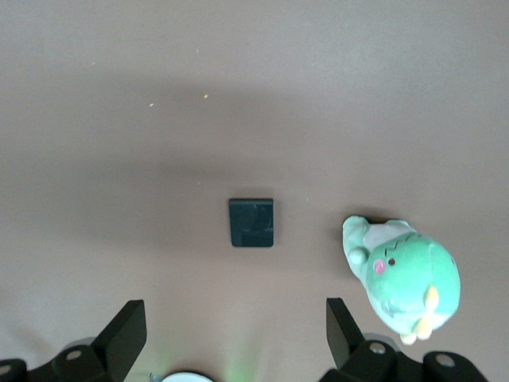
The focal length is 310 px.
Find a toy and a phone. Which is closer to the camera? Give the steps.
Toy: pixel (409, 278), depth ≈ 33.2 cm
Phone: pixel (250, 222), depth ≈ 49.4 cm
Comparison: 33.2 < 49.4
Closer: toy
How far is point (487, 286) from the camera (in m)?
0.515
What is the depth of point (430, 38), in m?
0.391
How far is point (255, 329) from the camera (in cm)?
59.3
